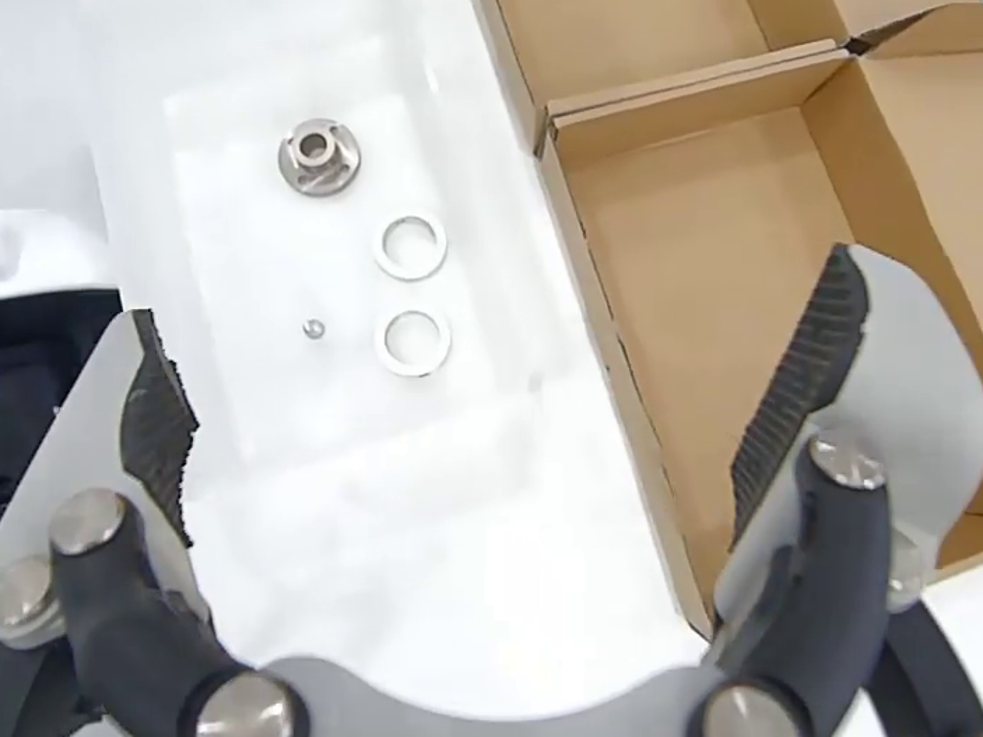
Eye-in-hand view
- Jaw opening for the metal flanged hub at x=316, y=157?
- 5.6 centimeters.
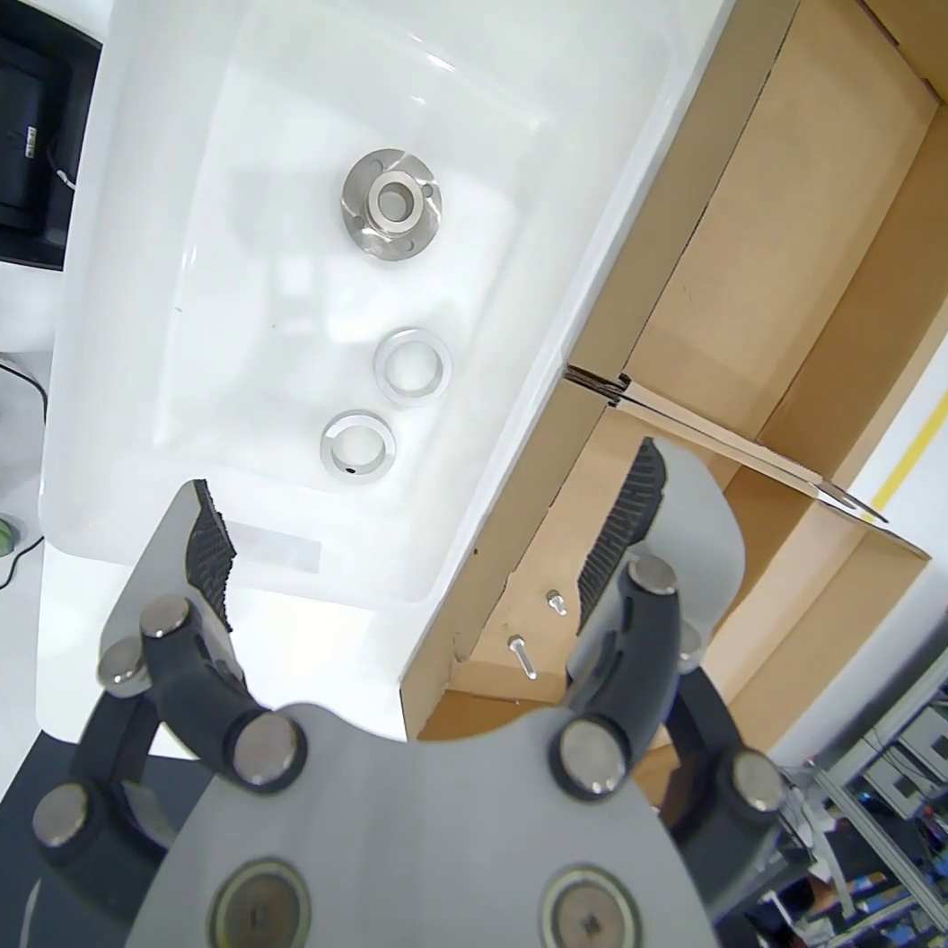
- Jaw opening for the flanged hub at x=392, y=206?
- 5.5 centimeters.
